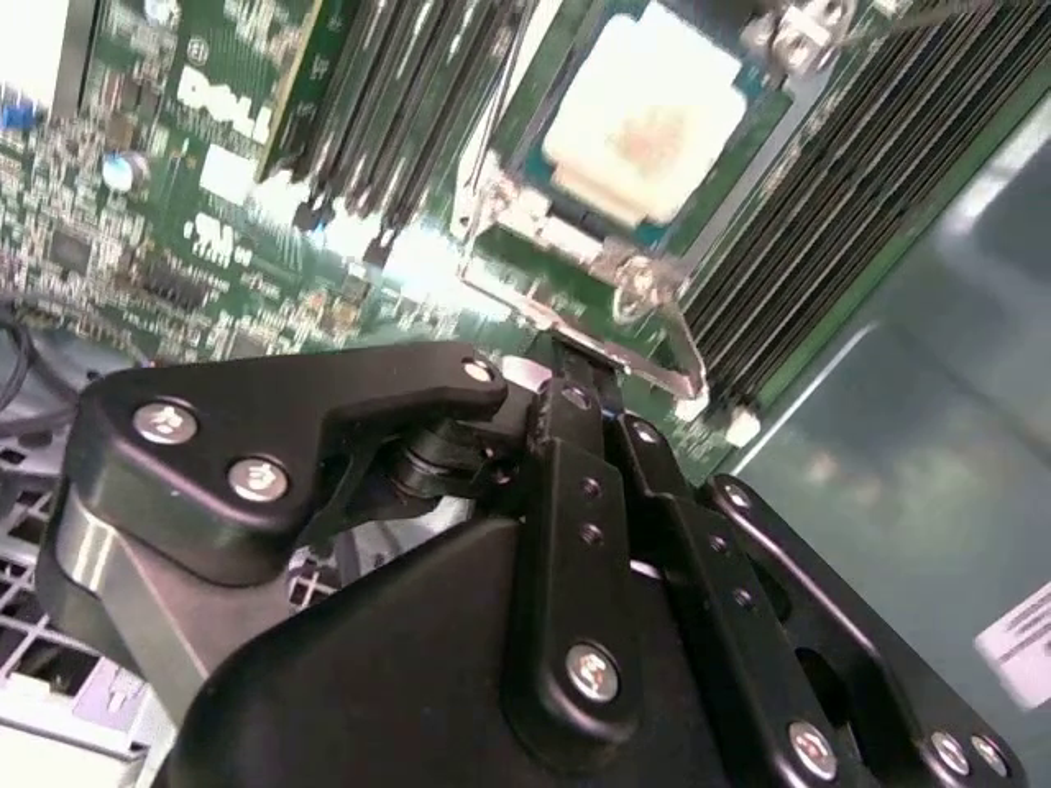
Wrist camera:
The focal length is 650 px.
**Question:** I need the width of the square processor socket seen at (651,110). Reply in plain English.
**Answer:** The width across the square processor socket seen at (651,110) works out to 4.4 cm.

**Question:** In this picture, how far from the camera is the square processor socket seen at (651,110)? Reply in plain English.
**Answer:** Along the camera's viewing axis, the square processor socket seen at (651,110) is 17.1 cm out.

